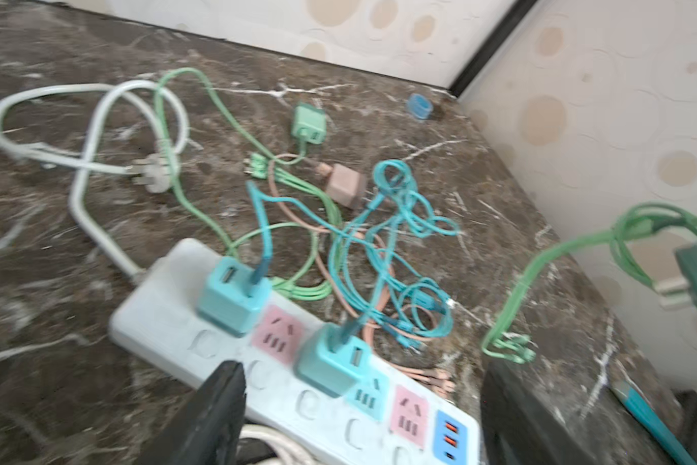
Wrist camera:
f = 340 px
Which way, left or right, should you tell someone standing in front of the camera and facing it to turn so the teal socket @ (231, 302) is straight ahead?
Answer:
right
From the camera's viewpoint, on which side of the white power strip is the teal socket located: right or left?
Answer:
left
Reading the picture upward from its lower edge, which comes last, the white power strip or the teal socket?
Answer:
the teal socket
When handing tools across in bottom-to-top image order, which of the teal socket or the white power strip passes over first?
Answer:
the white power strip
